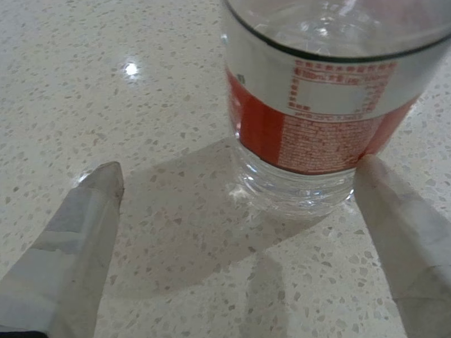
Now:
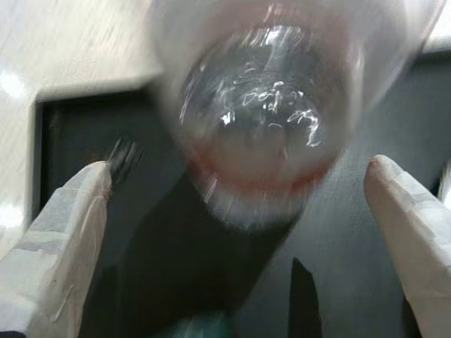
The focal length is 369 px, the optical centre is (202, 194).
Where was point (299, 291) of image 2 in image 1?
moved
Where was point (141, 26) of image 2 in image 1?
out of view
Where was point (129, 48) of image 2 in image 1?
out of view
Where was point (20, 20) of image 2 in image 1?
out of view
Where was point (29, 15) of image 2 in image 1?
out of view
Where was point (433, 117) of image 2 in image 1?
out of view
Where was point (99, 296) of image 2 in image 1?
out of view
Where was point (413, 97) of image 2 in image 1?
out of view
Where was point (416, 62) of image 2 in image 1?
out of view
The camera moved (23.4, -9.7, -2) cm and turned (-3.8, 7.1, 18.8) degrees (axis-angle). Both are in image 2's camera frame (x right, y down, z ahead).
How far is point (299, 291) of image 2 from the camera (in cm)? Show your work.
In image 1: it moved, so can't triangulate
Depth ~ 18.9 cm
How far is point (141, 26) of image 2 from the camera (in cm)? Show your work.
In image 1: out of view, so can't triangulate
Depth ~ 25.4 cm
